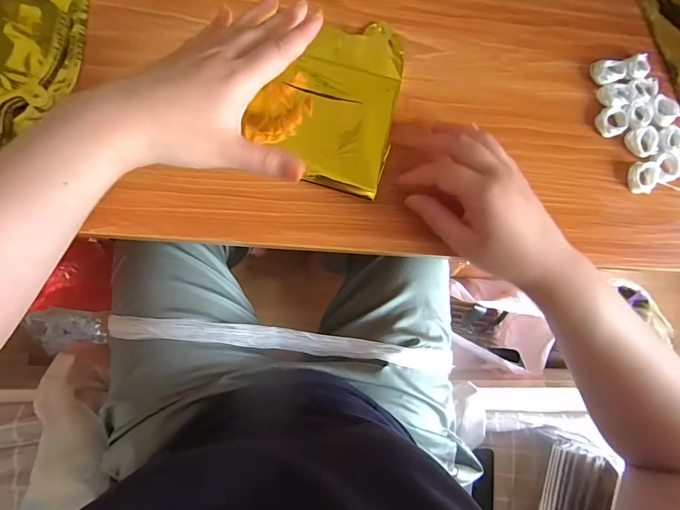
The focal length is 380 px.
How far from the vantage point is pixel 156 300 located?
0.50 meters

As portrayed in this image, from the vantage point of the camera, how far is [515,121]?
373 mm

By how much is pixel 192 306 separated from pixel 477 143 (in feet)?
1.35

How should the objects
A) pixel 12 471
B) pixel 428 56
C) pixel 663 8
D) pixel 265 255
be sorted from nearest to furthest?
pixel 428 56, pixel 663 8, pixel 12 471, pixel 265 255

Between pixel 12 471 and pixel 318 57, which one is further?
pixel 12 471

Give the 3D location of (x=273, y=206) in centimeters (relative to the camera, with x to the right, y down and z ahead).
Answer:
(-5.7, -4.2, 32.5)

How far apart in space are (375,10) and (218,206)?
242 millimetres

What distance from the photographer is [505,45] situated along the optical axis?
0.37m

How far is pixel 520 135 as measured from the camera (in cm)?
37.6

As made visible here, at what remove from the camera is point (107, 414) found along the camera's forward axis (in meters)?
0.50

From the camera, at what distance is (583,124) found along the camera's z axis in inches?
14.77

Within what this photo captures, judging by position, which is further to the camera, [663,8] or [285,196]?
[663,8]

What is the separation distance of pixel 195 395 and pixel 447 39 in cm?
49.1

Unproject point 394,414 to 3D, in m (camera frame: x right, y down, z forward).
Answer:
(0.073, 0.216, 0.510)

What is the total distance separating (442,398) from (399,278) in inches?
7.35

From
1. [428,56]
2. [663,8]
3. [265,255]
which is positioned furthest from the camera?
[265,255]

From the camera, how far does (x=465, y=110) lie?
36.2 centimetres

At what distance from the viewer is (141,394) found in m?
0.48

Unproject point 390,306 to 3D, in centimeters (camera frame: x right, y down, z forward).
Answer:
(7.2, 7.3, 53.9)

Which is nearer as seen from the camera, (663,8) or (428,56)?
(428,56)

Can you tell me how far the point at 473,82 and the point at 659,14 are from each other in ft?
0.78

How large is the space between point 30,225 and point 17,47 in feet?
0.58

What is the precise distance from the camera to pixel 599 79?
377mm
